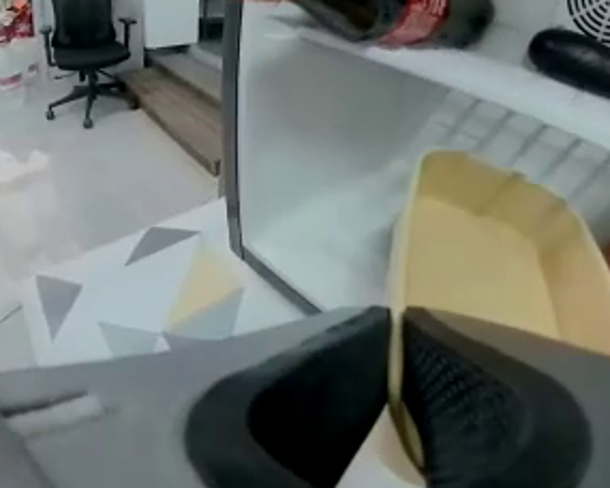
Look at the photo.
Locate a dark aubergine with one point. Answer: (606, 73)
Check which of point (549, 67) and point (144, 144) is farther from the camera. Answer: point (144, 144)
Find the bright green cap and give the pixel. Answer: not in this picture
